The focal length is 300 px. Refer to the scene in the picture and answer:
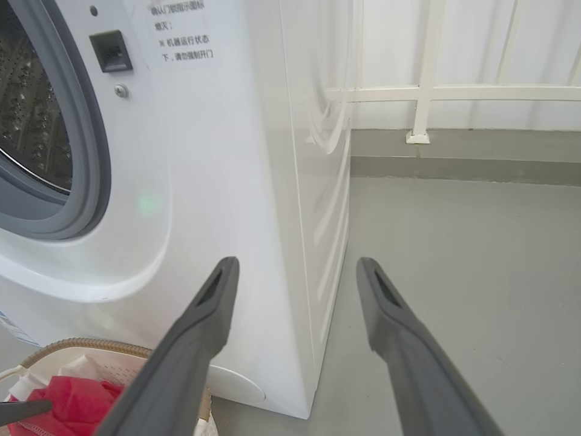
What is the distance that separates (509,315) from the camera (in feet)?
1.730

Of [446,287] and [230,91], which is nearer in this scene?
[230,91]

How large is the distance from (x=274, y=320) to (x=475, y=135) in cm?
110.0

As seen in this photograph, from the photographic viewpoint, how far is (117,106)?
0.666 feet

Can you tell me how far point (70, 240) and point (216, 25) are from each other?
0.292 metres

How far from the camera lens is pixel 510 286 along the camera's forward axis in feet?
1.919

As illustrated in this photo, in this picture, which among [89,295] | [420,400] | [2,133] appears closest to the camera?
[420,400]

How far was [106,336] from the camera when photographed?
0.389 m

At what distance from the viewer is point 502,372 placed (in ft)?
1.452

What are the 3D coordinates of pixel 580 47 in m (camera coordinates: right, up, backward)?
(0.833, 0.491, -0.853)

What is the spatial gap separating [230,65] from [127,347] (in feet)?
1.257

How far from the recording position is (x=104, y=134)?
22.4 cm

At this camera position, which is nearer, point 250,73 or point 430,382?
point 430,382

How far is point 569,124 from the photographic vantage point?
1010 millimetres

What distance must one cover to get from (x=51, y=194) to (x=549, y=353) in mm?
785

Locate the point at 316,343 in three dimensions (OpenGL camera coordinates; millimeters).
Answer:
(33, -165, -380)

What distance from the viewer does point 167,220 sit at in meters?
0.246

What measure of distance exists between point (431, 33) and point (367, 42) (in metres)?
0.229

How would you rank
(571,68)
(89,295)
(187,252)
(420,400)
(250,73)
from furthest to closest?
(571,68)
(89,295)
(187,252)
(250,73)
(420,400)

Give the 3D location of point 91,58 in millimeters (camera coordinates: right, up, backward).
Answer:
(-125, 100, -189)

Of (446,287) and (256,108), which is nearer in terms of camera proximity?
(256,108)

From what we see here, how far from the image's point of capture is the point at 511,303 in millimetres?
552

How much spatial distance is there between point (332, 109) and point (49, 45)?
27.1 centimetres
